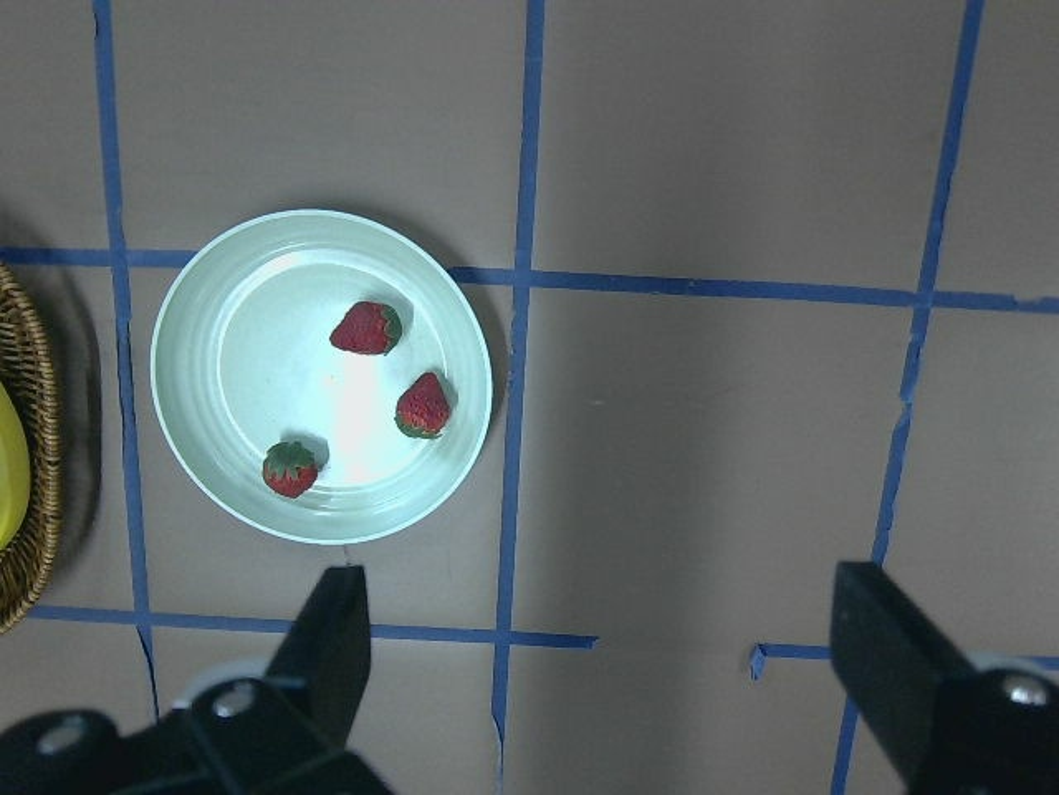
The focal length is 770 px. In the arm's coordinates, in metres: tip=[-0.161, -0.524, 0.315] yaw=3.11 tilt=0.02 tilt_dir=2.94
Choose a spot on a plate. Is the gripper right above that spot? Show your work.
Plate: at (249, 373)
Where the gripper would land: (565, 351)
Gap right in the picture ≈ -0.190 m
Gap up in the picture ≈ -0.009 m
Picture right, in the arm's axes = (cos(yaw), sin(yaw)) = (cos(3.11), sin(3.11)) = (-1.000, 0.032)
Picture up, in the arm's axes = (-sin(yaw), cos(yaw)) = (-0.032, -1.000)
Move = gap right × picture right + gap up × picture up = -0.190 × (-1.000, 0.032) + (-0.009) × (-0.032, -1.000) = (0.190, 0.003) m
Goal = tip + move = (-0.161, -0.524) + (0.190, 0.003) = (0.029, -0.521) m
Length of the move = √(0.190² + 0.003²) = 0.190 m
Lined up (within 0.02 m)? 0.190 ≥ 0.02, so no
